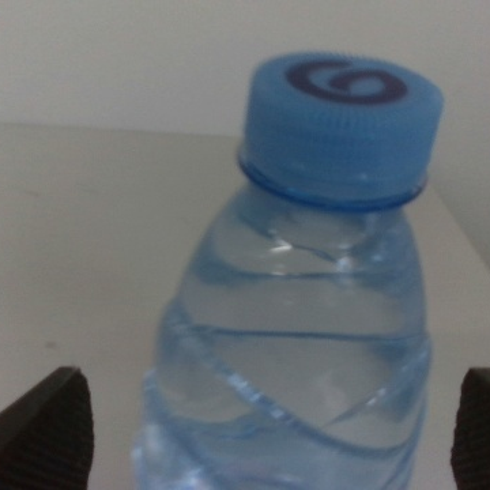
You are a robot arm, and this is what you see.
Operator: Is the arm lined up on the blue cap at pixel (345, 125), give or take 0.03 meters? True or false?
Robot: false
